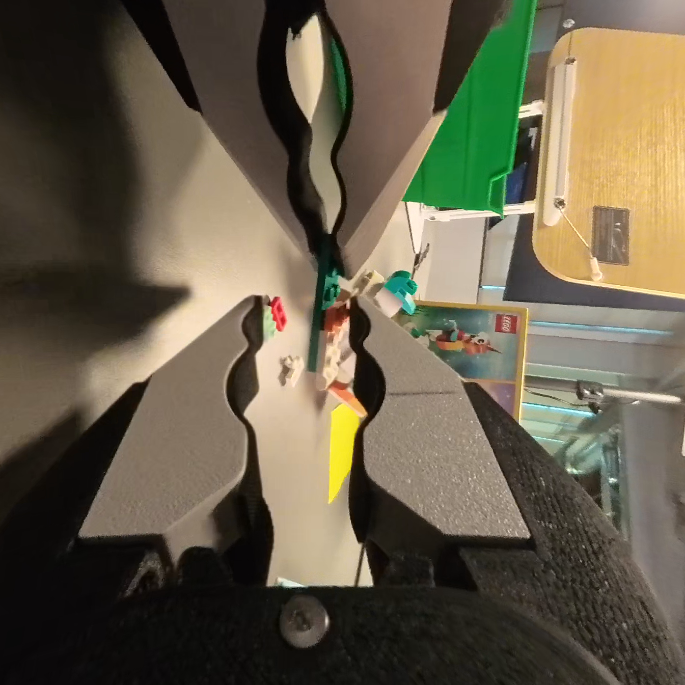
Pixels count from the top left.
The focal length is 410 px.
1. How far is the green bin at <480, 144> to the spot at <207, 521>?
Approx. 25.1 cm
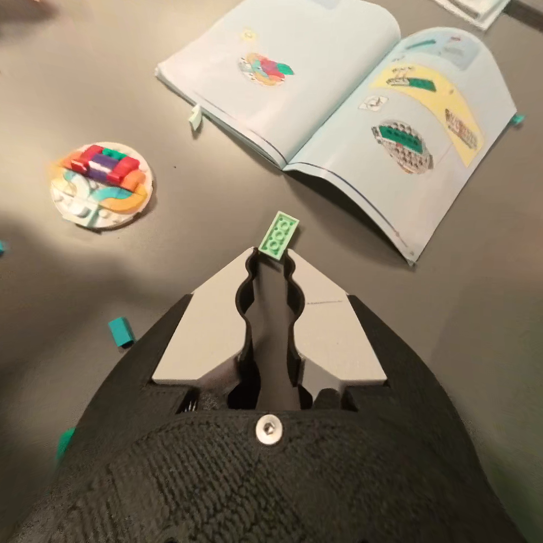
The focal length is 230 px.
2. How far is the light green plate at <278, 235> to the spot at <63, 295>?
Approx. 14.0 cm
